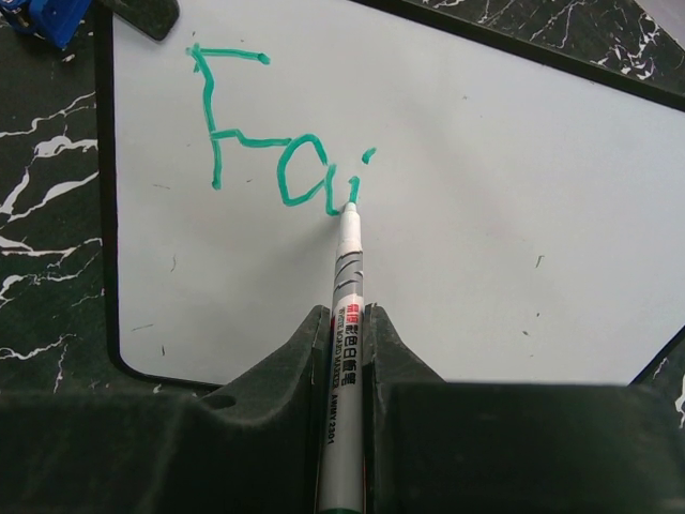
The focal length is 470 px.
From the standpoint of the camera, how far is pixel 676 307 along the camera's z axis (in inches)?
9.05

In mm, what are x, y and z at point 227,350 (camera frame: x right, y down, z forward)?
(-59, 49, 244)

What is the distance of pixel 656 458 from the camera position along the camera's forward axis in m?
0.028

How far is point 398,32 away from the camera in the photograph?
15.8cm

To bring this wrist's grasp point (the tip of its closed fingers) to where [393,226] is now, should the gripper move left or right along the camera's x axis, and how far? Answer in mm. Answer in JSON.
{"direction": "right", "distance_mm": 20}

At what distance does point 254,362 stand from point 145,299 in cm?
6.4

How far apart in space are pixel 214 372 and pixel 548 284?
179 mm

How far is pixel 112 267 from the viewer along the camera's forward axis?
214 millimetres

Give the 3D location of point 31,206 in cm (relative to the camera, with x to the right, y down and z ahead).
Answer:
(-18.5, -3.0, 28.7)

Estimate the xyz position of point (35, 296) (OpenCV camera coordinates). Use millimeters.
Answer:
(-175, 22, 276)

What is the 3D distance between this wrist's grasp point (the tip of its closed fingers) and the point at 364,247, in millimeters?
63

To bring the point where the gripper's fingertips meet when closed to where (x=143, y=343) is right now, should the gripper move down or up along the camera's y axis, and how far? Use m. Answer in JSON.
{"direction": "down", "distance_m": 0.024}

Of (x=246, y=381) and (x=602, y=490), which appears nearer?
(x=602, y=490)

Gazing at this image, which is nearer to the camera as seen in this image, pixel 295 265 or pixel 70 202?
pixel 295 265

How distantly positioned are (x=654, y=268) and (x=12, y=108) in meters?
0.378

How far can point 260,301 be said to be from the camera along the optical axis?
0.225 meters

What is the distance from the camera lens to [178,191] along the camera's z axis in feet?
0.627

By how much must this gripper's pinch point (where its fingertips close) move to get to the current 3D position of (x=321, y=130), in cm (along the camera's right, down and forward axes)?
(-1.0, -6.7, 2.8)

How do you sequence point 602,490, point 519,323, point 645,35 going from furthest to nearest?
1. point 645,35
2. point 519,323
3. point 602,490

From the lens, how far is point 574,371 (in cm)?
25.4

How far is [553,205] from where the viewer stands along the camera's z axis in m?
0.196

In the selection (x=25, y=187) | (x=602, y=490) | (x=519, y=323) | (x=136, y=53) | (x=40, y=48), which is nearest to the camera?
(x=602, y=490)

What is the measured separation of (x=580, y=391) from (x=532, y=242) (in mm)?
189

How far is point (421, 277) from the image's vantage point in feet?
0.713

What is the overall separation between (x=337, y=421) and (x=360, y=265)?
6.5 centimetres

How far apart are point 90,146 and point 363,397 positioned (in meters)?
0.273
